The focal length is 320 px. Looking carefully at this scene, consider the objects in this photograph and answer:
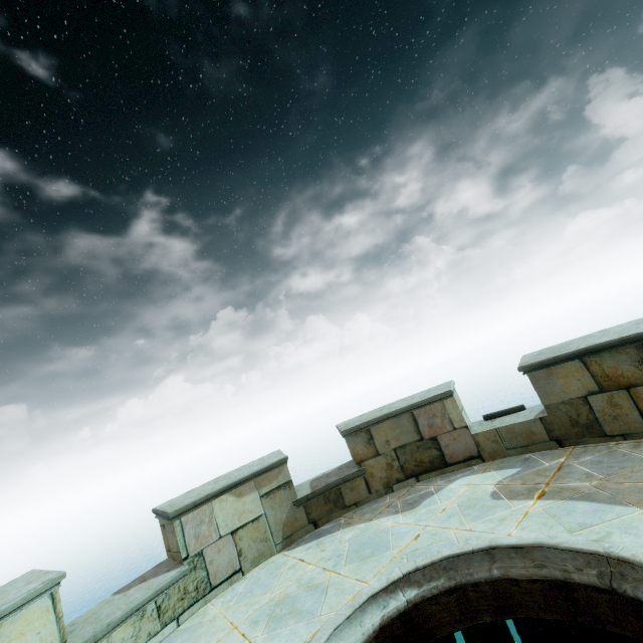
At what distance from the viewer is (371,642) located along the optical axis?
3.27 meters

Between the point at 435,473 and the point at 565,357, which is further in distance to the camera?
the point at 435,473

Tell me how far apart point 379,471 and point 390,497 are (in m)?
0.49

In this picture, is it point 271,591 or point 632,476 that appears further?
point 271,591

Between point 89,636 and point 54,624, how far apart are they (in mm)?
437

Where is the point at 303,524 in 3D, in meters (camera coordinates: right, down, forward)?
(-0.33, 3.79, 5.99)

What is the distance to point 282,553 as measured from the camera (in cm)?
559

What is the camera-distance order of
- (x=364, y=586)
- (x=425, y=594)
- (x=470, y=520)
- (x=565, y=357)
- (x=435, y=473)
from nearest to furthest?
(x=425, y=594), (x=364, y=586), (x=470, y=520), (x=565, y=357), (x=435, y=473)

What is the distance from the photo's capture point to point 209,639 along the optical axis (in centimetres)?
394

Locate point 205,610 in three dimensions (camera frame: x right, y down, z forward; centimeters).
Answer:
(-169, 421, 468)

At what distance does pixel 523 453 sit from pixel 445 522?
7.41ft

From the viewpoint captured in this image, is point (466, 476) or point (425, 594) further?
point (466, 476)

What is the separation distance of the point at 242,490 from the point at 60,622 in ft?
8.72

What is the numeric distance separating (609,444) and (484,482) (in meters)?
1.87

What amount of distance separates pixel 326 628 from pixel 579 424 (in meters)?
4.68

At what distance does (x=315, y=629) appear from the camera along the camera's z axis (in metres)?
3.37

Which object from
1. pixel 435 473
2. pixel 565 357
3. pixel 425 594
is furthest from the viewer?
pixel 435 473

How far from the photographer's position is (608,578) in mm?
2748

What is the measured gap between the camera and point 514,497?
4367 mm

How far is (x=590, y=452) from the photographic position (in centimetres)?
478

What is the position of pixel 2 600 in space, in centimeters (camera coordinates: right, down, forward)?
(-336, 294, 339)

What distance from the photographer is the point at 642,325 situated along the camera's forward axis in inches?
175

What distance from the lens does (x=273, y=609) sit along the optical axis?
13.2ft
